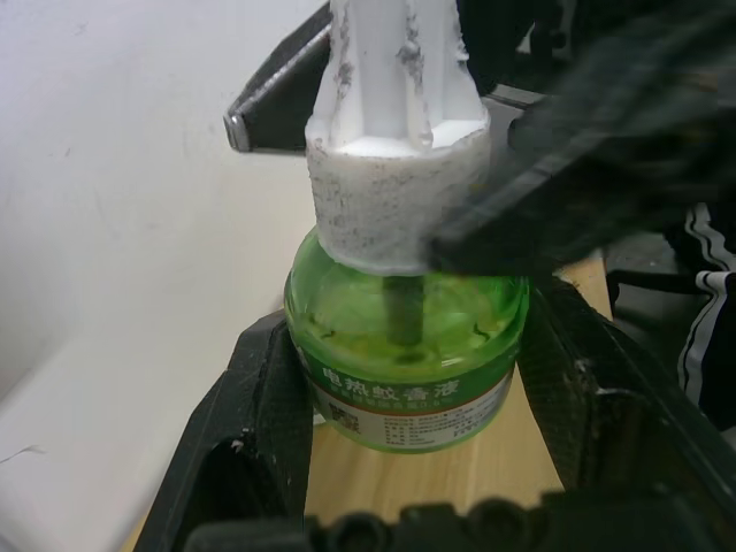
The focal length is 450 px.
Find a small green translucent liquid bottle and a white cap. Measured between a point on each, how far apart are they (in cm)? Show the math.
Small green translucent liquid bottle: at (407, 357), depth ≈ 6.8 cm
White cap: at (399, 137), depth ≈ 5.7 cm
Difference in the image plane ≈ 3.0 cm
Depth difference = 6.8 - 5.7 = 1.1 cm
Total distance = sqrt(difference in the image plane^2 + depth difference^2) = sqrt(3.0^2 + 1.1^2) = 3.2 cm
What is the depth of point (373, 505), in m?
0.246
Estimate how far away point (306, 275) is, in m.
0.075
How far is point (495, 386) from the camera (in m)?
0.076
